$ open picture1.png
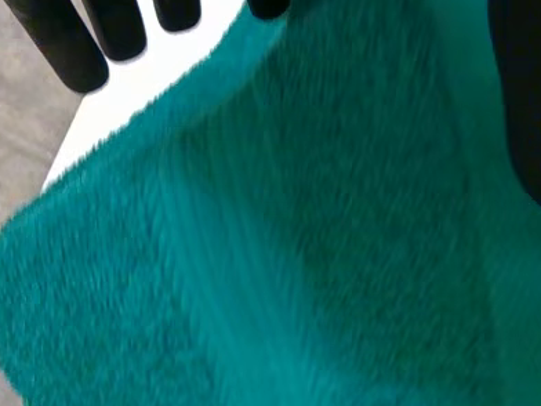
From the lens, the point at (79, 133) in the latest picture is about 52.6 centimetres away.
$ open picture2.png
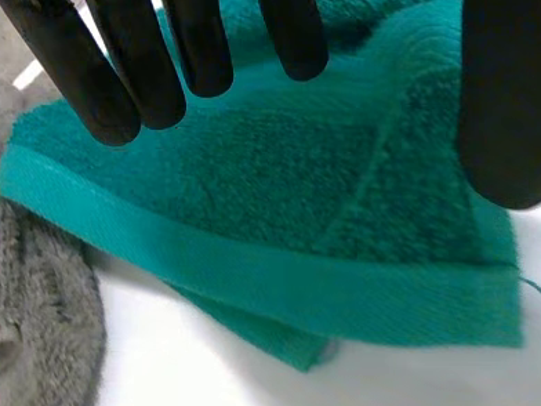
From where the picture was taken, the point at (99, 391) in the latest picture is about 18.5 centimetres away.
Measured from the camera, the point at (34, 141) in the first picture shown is 54.7 centimetres away.
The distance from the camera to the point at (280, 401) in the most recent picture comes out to 14.9 centimetres.
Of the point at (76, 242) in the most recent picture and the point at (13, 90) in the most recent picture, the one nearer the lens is the point at (76, 242) in the most recent picture.
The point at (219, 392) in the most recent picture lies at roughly 16.1 centimetres from the camera.
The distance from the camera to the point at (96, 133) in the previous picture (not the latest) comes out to 49.1 centimetres.
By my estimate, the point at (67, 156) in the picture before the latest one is 53.0 centimetres from the camera.
